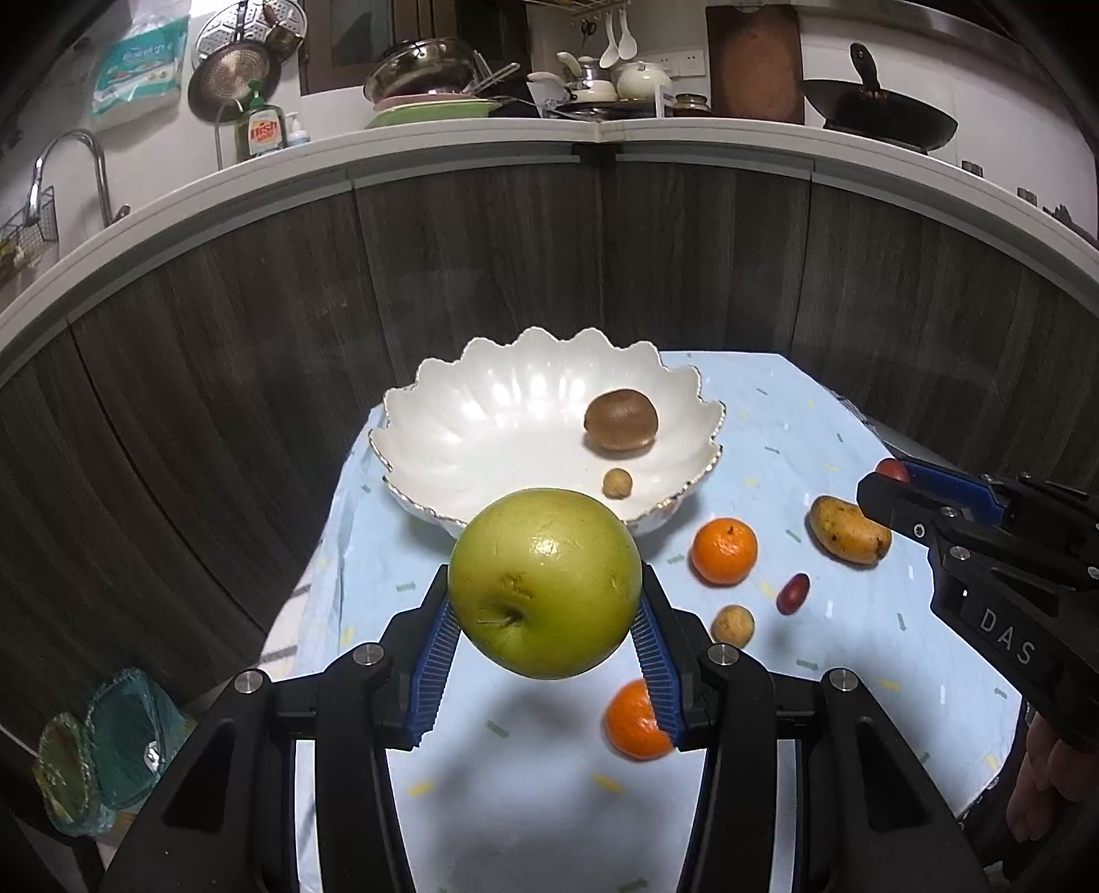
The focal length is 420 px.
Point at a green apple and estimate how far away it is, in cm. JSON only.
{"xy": [545, 582], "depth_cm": 8.3}
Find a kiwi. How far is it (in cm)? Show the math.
Pixel: (620, 420)
Opposite edges: (583, 426), (658, 416)
Span in pixels = sqrt((658 - 583)^2 + (426 - 416)^2) = 76 px
Actual span ≈ 6.5 cm
Distance from the camera = focal length * actual span / span in pixels = 420 * 6.5 / 76 = 35.9 cm
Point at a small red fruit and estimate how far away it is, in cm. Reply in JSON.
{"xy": [792, 593], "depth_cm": 23.7}
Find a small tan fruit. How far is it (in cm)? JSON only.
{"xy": [617, 481], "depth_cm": 31.9}
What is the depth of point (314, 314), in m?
0.450
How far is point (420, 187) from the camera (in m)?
0.454
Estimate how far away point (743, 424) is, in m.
0.406
